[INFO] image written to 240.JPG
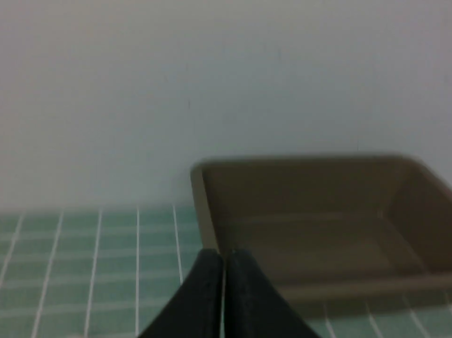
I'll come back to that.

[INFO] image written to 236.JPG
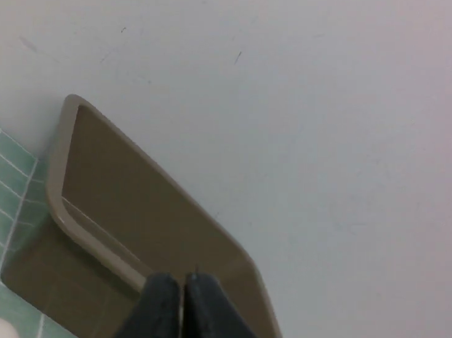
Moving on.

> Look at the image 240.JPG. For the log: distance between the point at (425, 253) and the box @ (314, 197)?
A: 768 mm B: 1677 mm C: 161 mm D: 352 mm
C: 161 mm
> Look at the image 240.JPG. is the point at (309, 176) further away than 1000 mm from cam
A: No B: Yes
A: No
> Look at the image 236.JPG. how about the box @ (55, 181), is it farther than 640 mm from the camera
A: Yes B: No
B: No
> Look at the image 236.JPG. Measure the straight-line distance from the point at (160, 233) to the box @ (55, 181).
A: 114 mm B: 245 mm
B: 245 mm
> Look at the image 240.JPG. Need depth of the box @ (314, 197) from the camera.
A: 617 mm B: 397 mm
A: 617 mm
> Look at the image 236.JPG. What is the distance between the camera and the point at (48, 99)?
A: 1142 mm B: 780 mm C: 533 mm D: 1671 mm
C: 533 mm
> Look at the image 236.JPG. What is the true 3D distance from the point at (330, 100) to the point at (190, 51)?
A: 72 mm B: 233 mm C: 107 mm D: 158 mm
D: 158 mm
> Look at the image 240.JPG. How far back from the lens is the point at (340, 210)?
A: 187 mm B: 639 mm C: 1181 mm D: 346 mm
B: 639 mm
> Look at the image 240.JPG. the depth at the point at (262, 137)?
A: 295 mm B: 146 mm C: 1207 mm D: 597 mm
D: 597 mm
